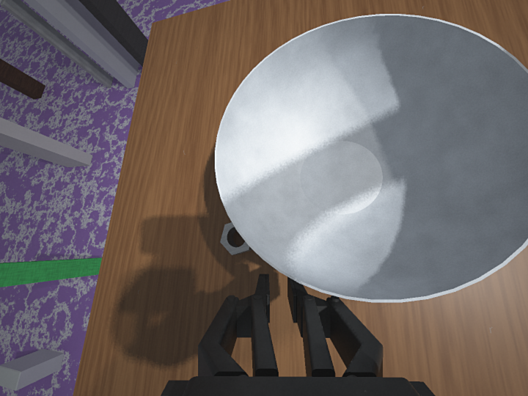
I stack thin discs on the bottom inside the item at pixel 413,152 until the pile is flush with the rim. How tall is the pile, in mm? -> 79
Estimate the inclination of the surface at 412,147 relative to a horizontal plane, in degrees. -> 37
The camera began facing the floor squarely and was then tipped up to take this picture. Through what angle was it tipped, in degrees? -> 20
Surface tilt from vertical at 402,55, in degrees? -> 18
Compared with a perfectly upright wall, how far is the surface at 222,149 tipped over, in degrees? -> 3
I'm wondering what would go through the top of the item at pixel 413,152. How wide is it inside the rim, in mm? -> 197
